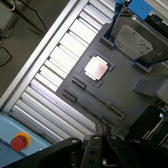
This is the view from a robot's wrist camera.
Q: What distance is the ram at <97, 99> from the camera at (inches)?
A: 12.8 inches
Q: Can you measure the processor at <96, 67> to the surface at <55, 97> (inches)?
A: 4.9 inches
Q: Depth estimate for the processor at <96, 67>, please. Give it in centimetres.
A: 30.8 centimetres
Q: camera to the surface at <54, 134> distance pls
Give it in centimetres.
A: 34.5 centimetres
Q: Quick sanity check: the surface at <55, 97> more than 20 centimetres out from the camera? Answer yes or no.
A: yes
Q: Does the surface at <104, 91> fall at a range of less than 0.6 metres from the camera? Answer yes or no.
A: yes
